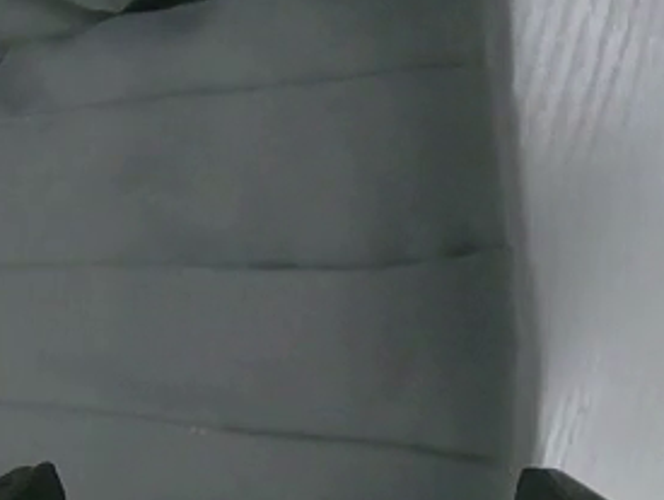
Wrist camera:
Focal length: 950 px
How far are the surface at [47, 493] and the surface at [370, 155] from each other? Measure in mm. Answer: Approx. 113mm
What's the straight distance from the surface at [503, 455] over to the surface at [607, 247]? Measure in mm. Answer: Approx. 62mm
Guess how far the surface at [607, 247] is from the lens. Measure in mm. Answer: Approx. 254mm
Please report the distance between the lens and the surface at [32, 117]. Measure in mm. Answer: Approx. 262mm
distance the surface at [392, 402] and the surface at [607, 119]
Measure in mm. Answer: Approx. 95mm
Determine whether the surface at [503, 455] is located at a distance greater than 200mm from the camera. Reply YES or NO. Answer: YES
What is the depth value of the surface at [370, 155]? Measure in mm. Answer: Approx. 222mm
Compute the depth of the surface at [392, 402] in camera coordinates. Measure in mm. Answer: Approx. 225mm
